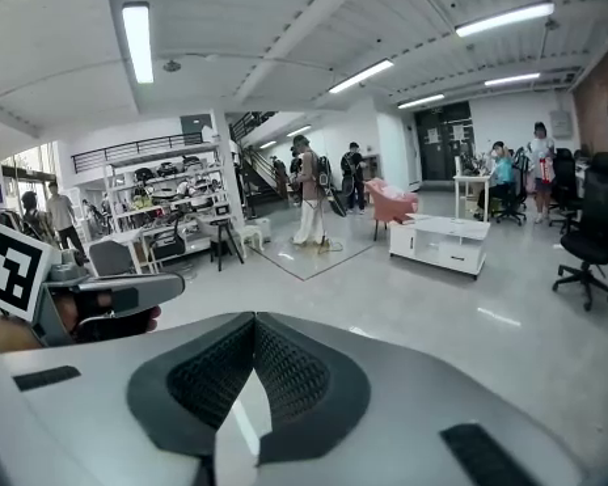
- For the point at (98, 266) and the point at (229, 190), which is farther from the camera?
A: the point at (229, 190) B: the point at (98, 266)
- A
- Guess how far the point at (385, 176) is from the lens.
A: 2.3 m B: 5.0 m
- B
- Please tell me whether the point at (148, 157) or the point at (214, 123) is farther from the camera.
A: the point at (214, 123) B: the point at (148, 157)
- A
- I need to know which is nearer the camera, the point at (384, 233) or the point at (131, 248).
A: the point at (384, 233) B: the point at (131, 248)
- B
